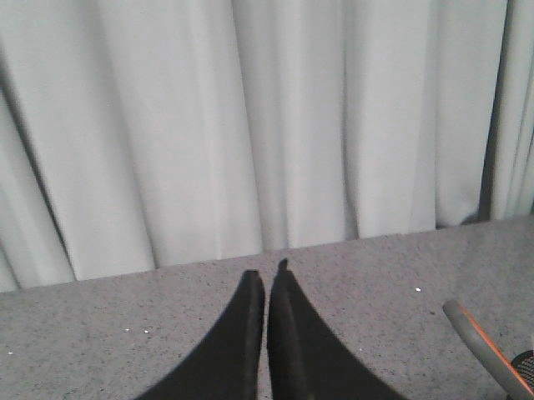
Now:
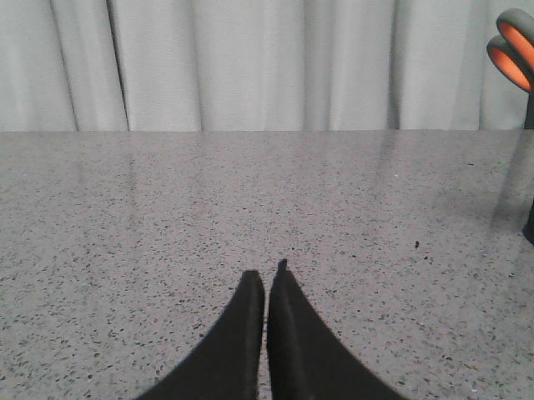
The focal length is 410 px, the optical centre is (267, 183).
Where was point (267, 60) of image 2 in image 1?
[217, 198]
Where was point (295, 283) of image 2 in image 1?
on the gripper
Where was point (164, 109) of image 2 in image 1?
[112, 256]
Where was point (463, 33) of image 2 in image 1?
[414, 149]
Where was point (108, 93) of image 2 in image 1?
[46, 251]
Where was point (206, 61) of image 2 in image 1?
[152, 197]
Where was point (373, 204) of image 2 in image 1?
out of view
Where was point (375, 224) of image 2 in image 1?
out of view
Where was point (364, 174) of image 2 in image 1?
hidden
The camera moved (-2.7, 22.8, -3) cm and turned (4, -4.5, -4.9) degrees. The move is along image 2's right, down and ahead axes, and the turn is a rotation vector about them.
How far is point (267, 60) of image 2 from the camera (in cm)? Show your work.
Match in image 1: (217, 198)
Lens distortion: small
With the camera's turn undone = (217, 198) rotated by (-4, 4.5, 4.9) degrees = (247, 224)
Parallax in y = 224 - 60 = 164 px
Pixels from centre = 224 - 183 = 41 px
Depth = (focal length * move down - pixels from centre * move ahead) / parallax = (410 * 22.8 - 41 * (-3)) / 164 = (9348 - (-123)) / 164 = 9471 / 164 = 57.8 cm
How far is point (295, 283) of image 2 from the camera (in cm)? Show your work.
Match in image 1: it moves with the camera, so can't triangulate
Estimated depth: about 10.4 cm
